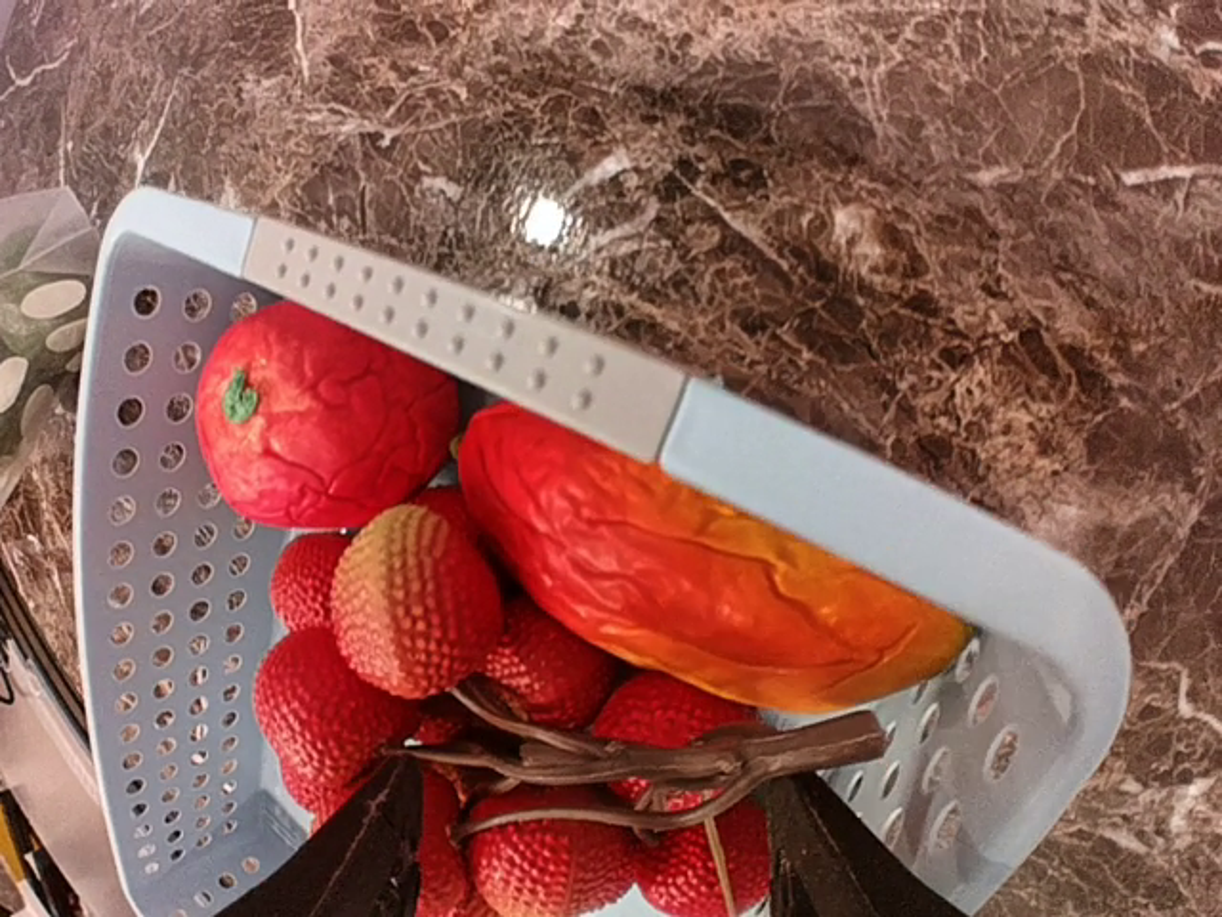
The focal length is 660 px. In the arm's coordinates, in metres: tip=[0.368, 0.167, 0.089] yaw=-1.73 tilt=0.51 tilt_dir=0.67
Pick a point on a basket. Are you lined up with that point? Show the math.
Basket: pixel (1003, 736)
Going straight down, the gripper lands at: (631, 743)
Gap right in the image ≈ 0.060 m
Gap up in the image ≈ 0.015 m
Image right, in the arm's axes = (cos(yaw), sin(yaw)) = (cos(-1.73), sin(-1.73)) = (-0.159, -0.987)
Image up, in the arm's axes = (-sin(yaw), cos(yaw)) = (0.987, -0.159)
Move = gap right * image right + gap up * image up = 0.060 * (-0.159, -0.987) + 0.015 * (0.987, -0.159) = (0.005, -0.062) m
Goal = tip + move = (0.368, 0.167) + (0.005, -0.062) = (0.373, 0.105) m
Length of the move = sqrt(0.005^2 + (-0.062)^2) = 0.062 m
Lined up (within 0.02 m)? 0.062 >= 0.02, so no
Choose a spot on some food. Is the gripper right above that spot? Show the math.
Food: pixel (325, 425)
Going straight down, the gripper lands at: (631, 743)
Gap right in the image ≈ -0.069 m
Gap up in the image ≈ 0.056 m
Image right, in the arm's axes = (cos(yaw), sin(yaw)) = (cos(-1.73), sin(-1.73)) = (-0.159, -0.987)
Image up, in the arm's axes = (-sin(yaw), cos(yaw)) = (0.987, -0.159)
Move = gap right * image right + gap up * image up = -0.069 * (-0.159, -0.987) + 0.056 * (0.987, -0.159) = (0.066, 0.059) m
Goal = tip + move = (0.368, 0.167) + (0.066, 0.059) = (0.434, 0.226) m
Length of the move = sqrt(0.066^2 + 0.059^2) = 0.089 m
Lined up (within 0.02 m)? 0.089 >= 0.02, so no
